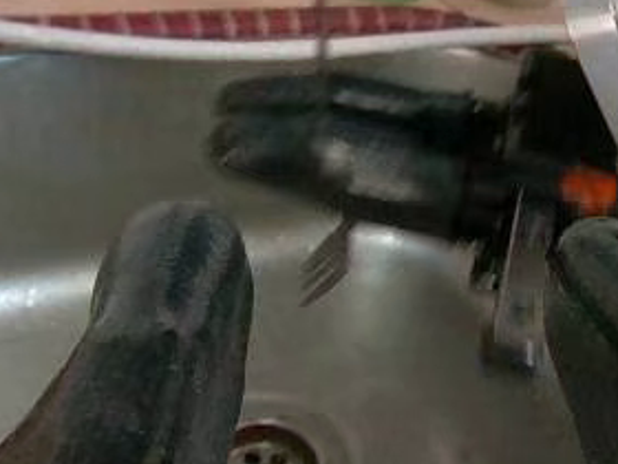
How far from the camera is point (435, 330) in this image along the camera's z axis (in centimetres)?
54.2

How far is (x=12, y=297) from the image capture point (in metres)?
0.469

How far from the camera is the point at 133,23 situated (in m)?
0.448

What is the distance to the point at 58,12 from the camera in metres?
0.442

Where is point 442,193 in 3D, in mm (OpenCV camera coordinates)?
(34, -10, 221)

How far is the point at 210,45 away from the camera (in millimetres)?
452

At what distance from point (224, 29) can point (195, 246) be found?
1.293 ft

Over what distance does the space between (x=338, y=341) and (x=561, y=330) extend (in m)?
0.424

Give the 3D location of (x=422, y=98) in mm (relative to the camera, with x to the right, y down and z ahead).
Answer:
(29, -34, 227)

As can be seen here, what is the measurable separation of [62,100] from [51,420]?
1.279 ft

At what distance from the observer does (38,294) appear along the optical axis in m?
0.476

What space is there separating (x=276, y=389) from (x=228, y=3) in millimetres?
215

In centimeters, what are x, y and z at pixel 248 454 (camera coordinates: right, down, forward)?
(-3.1, 11.3, 45.5)

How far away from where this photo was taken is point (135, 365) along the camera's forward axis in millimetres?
70

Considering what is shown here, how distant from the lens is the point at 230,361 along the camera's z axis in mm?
88

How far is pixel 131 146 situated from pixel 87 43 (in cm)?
6.4

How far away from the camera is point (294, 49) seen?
47.1cm
